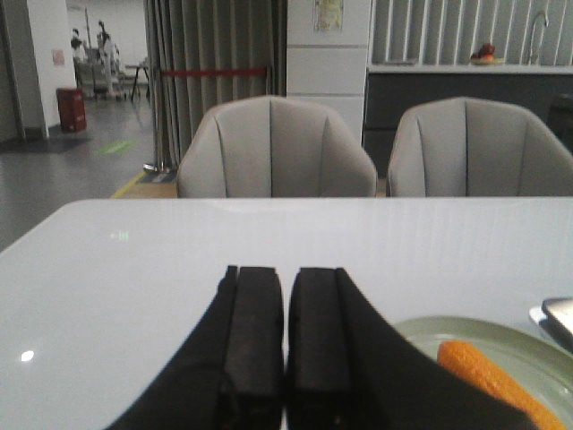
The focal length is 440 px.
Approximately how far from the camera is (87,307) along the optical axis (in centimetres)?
51.3

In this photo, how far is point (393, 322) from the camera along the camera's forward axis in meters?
0.481

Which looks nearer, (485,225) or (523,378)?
(523,378)

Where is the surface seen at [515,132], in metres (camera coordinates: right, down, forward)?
(0.591, -0.163, 1.148)

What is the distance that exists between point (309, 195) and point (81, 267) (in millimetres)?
637

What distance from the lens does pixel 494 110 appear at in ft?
3.848

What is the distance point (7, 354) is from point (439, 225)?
63.6 cm

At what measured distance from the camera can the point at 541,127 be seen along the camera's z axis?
1123 millimetres

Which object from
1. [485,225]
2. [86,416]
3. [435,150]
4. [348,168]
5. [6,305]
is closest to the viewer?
[86,416]

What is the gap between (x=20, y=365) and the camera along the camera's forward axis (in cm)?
41.5

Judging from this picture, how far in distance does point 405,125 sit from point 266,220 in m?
0.561

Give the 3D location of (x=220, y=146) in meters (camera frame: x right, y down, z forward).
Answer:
(-0.167, -0.122, 1.102)

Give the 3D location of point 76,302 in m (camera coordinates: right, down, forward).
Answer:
(-0.251, 0.128, 0.526)

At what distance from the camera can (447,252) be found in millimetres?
654

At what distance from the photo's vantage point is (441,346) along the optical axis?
0.385 m

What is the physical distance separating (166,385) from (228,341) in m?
0.017

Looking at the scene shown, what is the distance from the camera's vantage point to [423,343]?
423 millimetres

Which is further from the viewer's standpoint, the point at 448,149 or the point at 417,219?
the point at 448,149

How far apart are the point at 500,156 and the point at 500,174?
0.154 ft

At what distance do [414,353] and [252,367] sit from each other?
0.028 metres

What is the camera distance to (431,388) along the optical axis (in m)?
0.065

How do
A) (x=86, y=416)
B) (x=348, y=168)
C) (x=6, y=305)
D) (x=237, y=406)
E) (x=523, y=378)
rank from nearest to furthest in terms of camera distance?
(x=237, y=406) < (x=86, y=416) < (x=523, y=378) < (x=6, y=305) < (x=348, y=168)

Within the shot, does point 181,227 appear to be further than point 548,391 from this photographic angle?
Yes
